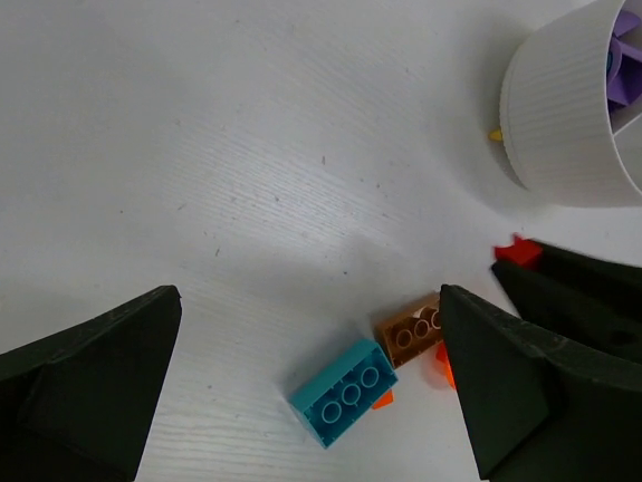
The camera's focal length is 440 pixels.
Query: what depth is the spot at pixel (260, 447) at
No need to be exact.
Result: Roughly 26cm.
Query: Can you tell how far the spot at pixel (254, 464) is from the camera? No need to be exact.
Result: 26cm, roughly.
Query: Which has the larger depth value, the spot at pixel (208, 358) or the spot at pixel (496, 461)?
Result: My answer is the spot at pixel (208, 358).
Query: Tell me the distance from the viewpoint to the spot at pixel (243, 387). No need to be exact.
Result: It's about 25cm away.
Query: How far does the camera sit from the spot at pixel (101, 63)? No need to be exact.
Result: Maybe 22cm.
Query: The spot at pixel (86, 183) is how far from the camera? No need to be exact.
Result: The spot at pixel (86, 183) sits about 22cm away.
